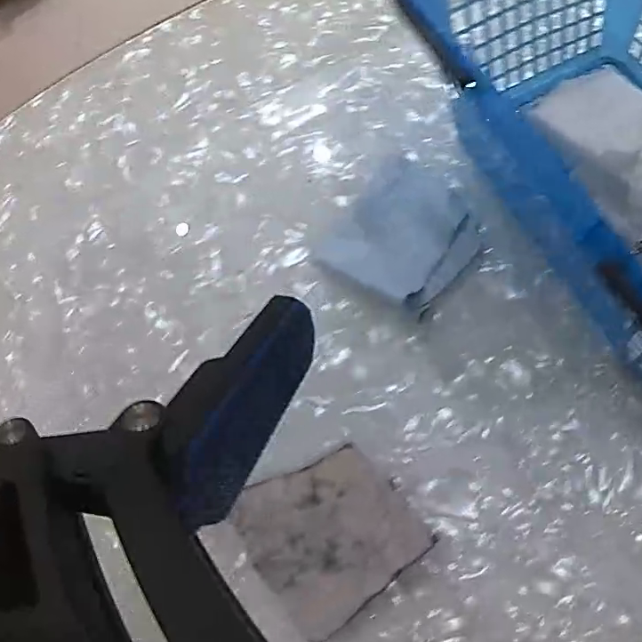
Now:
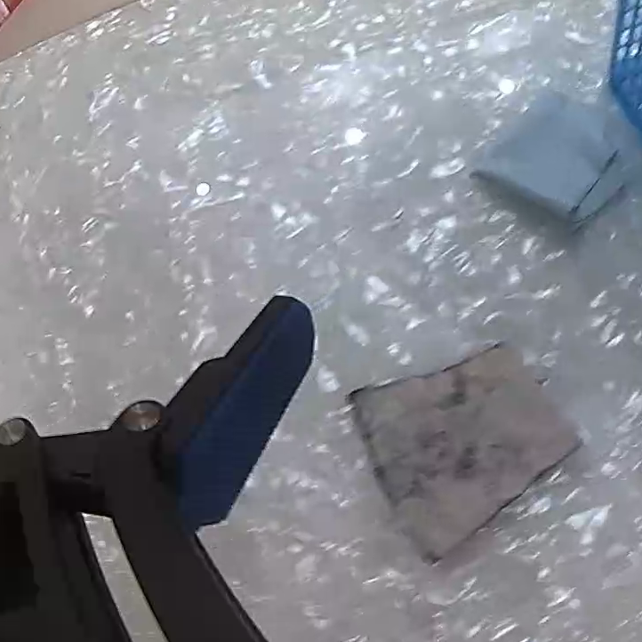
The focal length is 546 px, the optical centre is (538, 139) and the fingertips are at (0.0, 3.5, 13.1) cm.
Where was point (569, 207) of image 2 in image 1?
[403, 296]
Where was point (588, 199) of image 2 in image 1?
[435, 277]
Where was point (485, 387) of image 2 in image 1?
[336, 489]
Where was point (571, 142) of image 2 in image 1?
[414, 214]
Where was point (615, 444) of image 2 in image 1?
[481, 535]
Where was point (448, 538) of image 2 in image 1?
[326, 625]
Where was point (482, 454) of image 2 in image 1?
[344, 551]
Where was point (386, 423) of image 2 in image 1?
[255, 523]
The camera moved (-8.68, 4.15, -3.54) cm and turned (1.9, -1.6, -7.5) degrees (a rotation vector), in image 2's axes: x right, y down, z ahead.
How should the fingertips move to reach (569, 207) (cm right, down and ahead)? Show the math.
In image 1: (403, 296)
Lens distortion: small
With the camera's turn undone = (403, 296) rotated by (-1.9, 1.6, 7.5) degrees = (397, 296)
Parallax in x = 397 − 569 = -172 px
Pixels from centre = 397 − 538 = -141 px
Depth = (focal length × move right − pixels from centre × move ahead) / parallax = (546 × (-8.68) − (-141) × (-3.54)) / (-172) = (-4739.28 − 499.14) / (-172) = -5238.42 / (-172) = 30.5 cm
Right of the camera = (x − centre x) × depth / focal length = (569 − 538) × 30.5 / 546 = 1.7 cm
Down from the camera = (y − centre y) × depth / focal length = (207 − 139) × 30.5 / 546 = 3.8 cm
Offset = (right, down, depth) − fingertips = (1.7, 3.8, 30.5) − (0.0, 3.5, 13.1) = (1.7, 0.3, 17.4) cm
Between the fingers? no
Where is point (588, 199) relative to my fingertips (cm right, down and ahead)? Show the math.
In image 1: (435, 277)
Lens distortion: small
With the camera's turn undone = (435, 277) rotated by (-1.9, 1.6, 7.5) degrees = (432, 282)
Parallax in x = 432 − 588 = -156 px
Pixels from centre = 432 − 538 = -106 px
Depth = (focal length × move right − pixels from centre × move ahead) / parallax = (546 × (-8.68) − (-106) × (-3.54)) / (-156) = (-4739.28 − 375.24) / (-156) = -5114.52 / (-156) = 32.8 cm
Right of the camera = (x − centre x) × depth / focal length = (588 − 538) × 32.8 / 546 = 3.0 cm
Down from the camera = (y − centre y) × depth / focal length = (199 − 139) × 32.8 / 546 = 3.6 cm
Offset = (right, down, depth) − fingertips = (3.0, 3.6, 32.8) − (0.0, 3.5, 13.1) = (3.0, 0.1, 19.7) cm
Between the fingers? no
